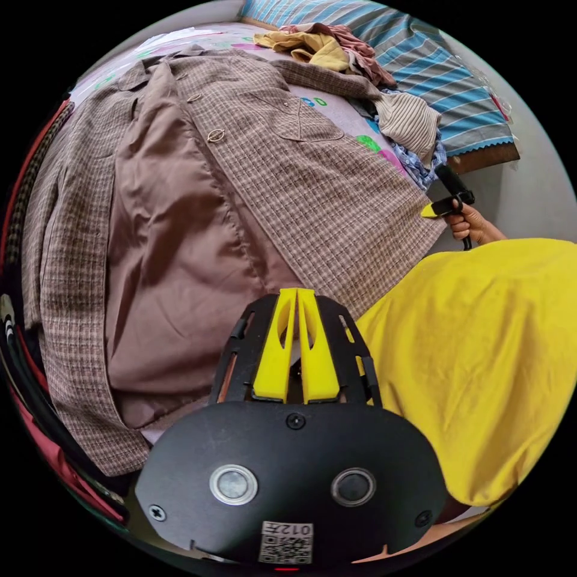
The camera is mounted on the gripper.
real distance the spot at pixel x=341, y=367 to the spot at pixel x=329, y=351 (inches): 0.4
distance from camera to the spot at pixel x=226, y=378 (inches): 2.6
sensor-to-spot at pixel x=247, y=397 distance (inches): 2.4
the spot at pixel x=247, y=397 / the spot at pixel x=238, y=374 distance (inches): 0.4
the spot at pixel x=341, y=367 distance from lens (inches): 2.8
camera range to the spot at pixel x=322, y=386 (inches): 2.5
farther from lens, the spot at pixel x=238, y=374 or the spot at pixel x=172, y=245: spot at pixel x=172, y=245
distance camera to the spot at pixel x=329, y=351 (inches): 3.1
